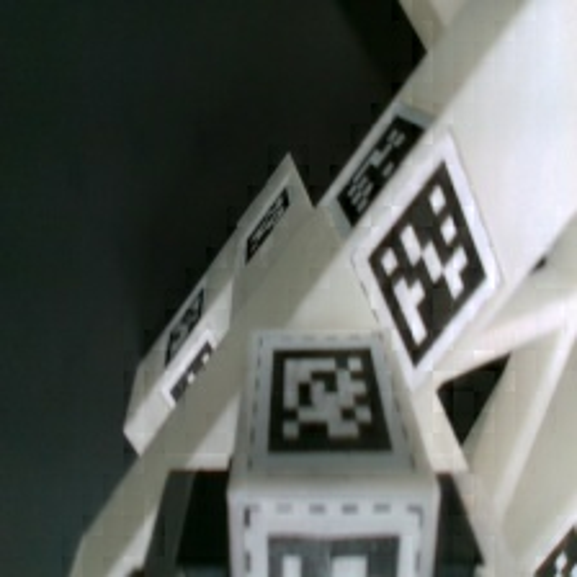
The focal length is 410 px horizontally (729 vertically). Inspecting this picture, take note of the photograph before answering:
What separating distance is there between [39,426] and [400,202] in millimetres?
182

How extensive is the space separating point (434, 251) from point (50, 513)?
19.8 centimetres

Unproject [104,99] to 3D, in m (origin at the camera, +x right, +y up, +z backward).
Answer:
(-0.079, 0.044, -0.171)

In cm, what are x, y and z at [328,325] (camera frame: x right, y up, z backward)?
(0.9, -0.6, -10.0)

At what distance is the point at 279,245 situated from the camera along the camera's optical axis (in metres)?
0.139

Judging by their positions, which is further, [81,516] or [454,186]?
[81,516]

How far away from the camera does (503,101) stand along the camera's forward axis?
98 millimetres

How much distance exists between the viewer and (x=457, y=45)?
0.107m

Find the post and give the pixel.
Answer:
(323, 408)

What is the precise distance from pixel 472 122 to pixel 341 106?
8.9 centimetres

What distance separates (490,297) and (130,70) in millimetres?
145

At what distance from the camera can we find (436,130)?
9.7 cm

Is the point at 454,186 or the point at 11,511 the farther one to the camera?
the point at 11,511

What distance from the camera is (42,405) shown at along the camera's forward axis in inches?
7.57

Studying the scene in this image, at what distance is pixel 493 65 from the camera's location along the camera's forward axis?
9.6 centimetres

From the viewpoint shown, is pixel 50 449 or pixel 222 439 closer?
pixel 222 439

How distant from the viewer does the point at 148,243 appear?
18.4 cm

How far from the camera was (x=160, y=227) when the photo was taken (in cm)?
18.3
